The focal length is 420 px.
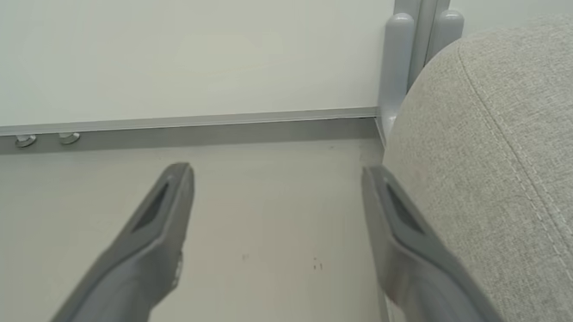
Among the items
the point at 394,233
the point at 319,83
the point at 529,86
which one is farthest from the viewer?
the point at 319,83

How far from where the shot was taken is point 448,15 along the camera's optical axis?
564 mm

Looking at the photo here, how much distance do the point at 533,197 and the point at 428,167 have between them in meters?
0.084

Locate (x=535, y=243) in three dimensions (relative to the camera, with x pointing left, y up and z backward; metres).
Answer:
(-0.112, -0.037, -0.195)

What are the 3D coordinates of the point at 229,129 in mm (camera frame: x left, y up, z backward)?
(102, 57, -754)

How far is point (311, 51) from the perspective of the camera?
60.6 centimetres

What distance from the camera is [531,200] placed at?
20.7 cm

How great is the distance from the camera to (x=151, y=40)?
23.17 inches

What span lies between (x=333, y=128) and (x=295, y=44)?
7.64 inches

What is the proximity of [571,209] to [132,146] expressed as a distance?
0.679 metres

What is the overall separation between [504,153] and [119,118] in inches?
23.52

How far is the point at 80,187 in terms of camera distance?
2.203 feet

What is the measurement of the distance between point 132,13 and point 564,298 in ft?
1.859

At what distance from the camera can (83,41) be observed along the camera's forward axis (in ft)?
1.920

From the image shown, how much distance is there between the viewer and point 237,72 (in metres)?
0.627

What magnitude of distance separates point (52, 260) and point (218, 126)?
344 mm

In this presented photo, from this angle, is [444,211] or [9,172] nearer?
[444,211]

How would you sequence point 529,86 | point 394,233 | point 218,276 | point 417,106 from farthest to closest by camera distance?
point 218,276 > point 417,106 > point 529,86 > point 394,233

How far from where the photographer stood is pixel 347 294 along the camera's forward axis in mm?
516

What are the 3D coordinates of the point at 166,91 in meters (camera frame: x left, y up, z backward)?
(0.187, 0.109, -0.648)

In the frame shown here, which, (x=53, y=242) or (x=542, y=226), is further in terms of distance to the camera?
(x=53, y=242)

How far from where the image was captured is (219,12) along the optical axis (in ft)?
1.848

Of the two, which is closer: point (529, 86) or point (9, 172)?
point (529, 86)
